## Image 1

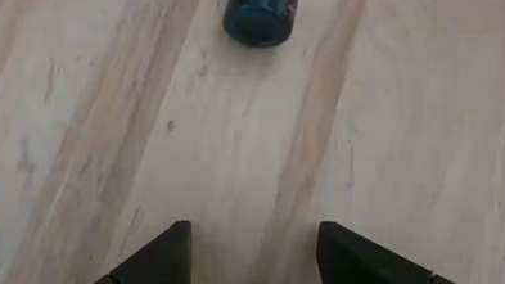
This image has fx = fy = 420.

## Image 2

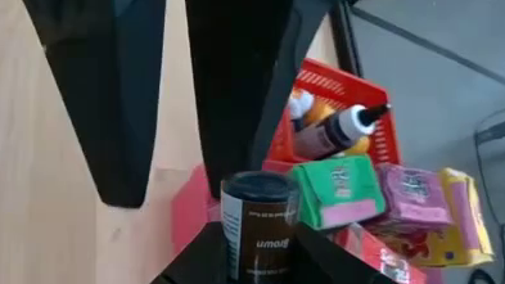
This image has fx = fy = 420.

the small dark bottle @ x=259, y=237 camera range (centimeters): 9.0
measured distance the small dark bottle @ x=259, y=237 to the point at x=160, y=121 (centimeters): 28.0
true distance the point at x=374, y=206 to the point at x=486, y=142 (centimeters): 265.9
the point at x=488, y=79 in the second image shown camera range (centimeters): 296.8
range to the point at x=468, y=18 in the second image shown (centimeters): 310.4
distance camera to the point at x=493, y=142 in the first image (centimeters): 11.2
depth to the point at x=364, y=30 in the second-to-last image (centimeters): 11.4
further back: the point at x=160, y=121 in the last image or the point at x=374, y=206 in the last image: point at x=160, y=121 in the last image
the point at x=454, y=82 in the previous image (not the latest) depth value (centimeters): 11.4
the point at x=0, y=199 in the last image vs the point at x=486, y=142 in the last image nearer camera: point at x=0, y=199 in the last image
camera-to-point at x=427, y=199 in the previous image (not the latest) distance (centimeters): 10.7
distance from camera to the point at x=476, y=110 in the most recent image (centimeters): 269.2
